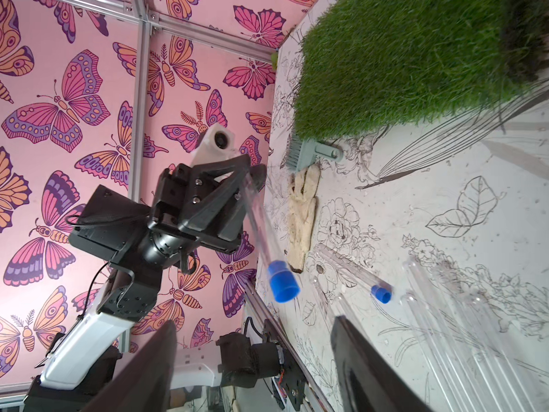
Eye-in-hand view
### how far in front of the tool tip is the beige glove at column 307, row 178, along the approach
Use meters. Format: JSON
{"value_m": 0.376}

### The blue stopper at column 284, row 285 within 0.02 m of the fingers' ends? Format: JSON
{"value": false}

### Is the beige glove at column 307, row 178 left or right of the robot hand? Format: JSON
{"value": "right"}

